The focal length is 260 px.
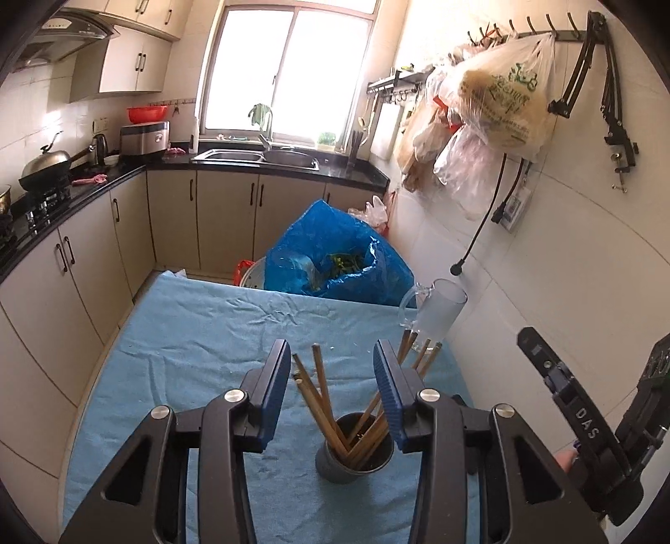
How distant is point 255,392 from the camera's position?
3.24 inches

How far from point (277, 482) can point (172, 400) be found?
20.1cm

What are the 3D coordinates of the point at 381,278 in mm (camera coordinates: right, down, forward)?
(131, -6, 687)

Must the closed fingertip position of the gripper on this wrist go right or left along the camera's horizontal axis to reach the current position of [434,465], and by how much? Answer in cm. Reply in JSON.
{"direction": "right", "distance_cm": 2.5}

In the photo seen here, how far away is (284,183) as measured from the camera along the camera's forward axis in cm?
131.2

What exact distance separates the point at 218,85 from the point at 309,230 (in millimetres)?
1647

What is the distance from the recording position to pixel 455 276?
72.8cm

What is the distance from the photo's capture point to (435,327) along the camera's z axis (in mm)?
490

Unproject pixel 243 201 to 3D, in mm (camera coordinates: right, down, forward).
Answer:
(-500, -442, 1337)

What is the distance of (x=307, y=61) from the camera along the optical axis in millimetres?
1351

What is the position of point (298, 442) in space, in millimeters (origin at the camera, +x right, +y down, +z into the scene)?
(-50, 238, 322)

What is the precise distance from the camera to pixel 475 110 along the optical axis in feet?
1.27

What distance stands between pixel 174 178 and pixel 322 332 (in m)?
1.31

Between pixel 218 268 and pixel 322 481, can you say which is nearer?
pixel 322 481

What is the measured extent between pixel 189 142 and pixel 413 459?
2.11 metres

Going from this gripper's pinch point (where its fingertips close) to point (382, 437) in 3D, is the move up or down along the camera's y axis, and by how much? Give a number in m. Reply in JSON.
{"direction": "down", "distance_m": 0.157}

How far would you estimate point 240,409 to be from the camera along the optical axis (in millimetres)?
73

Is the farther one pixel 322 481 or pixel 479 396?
pixel 479 396

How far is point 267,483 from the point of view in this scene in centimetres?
25.7

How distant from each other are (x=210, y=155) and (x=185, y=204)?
1.144 feet

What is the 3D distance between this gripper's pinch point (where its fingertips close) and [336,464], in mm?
194

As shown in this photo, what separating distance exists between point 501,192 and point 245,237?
1.34 m

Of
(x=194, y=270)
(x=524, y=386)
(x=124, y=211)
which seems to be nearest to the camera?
(x=524, y=386)

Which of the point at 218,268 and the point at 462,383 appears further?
the point at 218,268

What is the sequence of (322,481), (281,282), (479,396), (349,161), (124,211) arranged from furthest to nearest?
1. (349,161)
2. (124,211)
3. (281,282)
4. (479,396)
5. (322,481)

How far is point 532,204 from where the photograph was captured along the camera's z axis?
44.0 centimetres

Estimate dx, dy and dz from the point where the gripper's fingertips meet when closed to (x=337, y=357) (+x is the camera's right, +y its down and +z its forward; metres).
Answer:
(0.010, 0.112, 0.342)
